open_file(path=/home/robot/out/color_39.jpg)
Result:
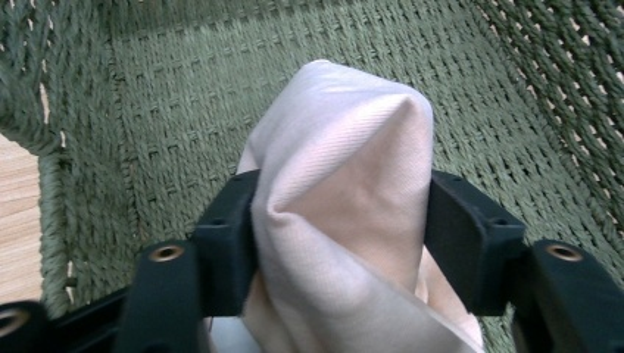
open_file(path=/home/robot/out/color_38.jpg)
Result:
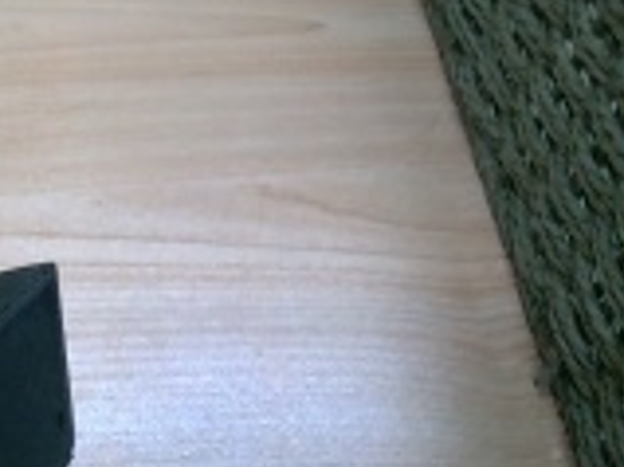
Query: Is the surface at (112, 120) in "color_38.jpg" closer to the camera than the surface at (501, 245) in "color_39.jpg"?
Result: Nope.
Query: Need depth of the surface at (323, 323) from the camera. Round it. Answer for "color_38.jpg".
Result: 19 centimeters.
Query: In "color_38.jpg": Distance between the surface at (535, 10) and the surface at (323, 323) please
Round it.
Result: 9 centimeters.
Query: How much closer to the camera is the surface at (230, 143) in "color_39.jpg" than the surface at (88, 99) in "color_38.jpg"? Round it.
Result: 3 centimeters.
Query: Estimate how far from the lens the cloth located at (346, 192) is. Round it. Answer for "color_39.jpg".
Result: 9 centimeters.
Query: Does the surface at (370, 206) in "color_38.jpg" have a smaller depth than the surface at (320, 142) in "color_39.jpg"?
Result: Nope.
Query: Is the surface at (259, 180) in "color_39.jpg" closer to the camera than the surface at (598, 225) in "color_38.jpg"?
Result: Yep.
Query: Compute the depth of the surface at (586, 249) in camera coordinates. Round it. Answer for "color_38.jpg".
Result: 18 centimeters.
